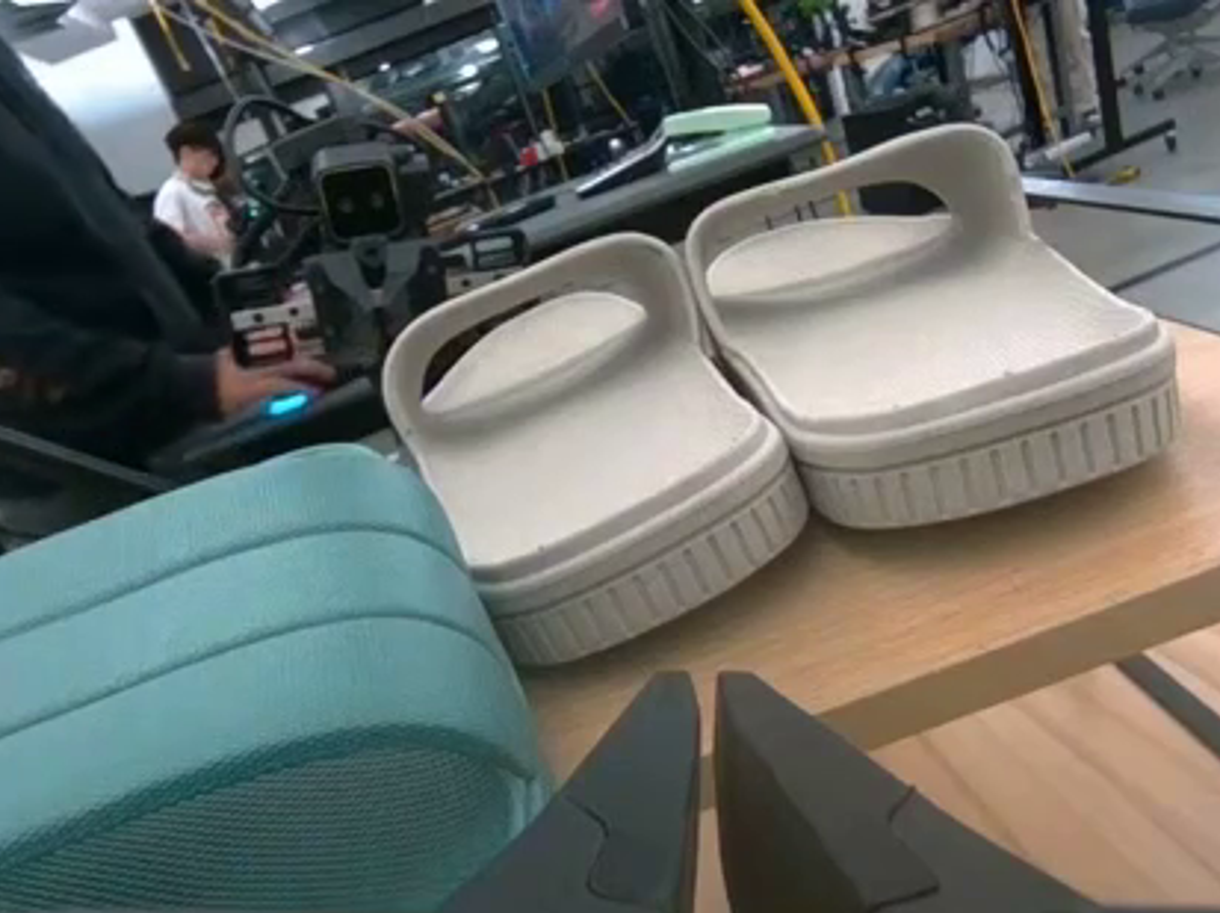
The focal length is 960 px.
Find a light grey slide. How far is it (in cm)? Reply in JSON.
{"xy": [964, 382], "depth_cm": 19.2}
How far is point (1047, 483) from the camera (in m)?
0.183
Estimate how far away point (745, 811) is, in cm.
8.6
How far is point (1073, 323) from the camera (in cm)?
20.1
